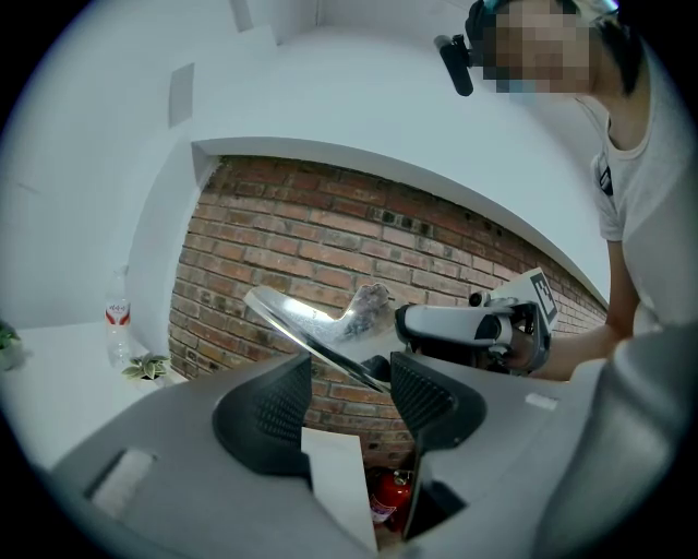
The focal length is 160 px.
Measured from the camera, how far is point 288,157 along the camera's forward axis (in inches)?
17.63

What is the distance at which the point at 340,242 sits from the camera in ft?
1.63

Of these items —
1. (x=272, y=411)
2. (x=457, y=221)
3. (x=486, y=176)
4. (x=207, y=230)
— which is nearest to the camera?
(x=272, y=411)

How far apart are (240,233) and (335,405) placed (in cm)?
64.1

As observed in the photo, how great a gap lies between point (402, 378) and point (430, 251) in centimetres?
51.9

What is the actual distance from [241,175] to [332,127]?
0.37 m

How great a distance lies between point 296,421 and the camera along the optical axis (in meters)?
0.07

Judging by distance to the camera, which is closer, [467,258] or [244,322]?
[244,322]

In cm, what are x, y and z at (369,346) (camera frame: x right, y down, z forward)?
(1.2, 4.9, 11.0)

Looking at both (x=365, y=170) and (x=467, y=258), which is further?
(x=467, y=258)

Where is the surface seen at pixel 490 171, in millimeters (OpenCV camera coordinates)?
(476, -361, 408)

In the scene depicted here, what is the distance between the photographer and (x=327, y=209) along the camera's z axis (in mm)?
502

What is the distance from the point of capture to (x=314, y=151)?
1.337 ft

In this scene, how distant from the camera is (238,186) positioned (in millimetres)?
481

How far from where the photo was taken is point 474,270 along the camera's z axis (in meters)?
0.53

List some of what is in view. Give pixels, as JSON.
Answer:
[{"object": "clip", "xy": [311, 322]}]

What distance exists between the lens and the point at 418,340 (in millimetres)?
120

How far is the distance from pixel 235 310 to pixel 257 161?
54.3cm
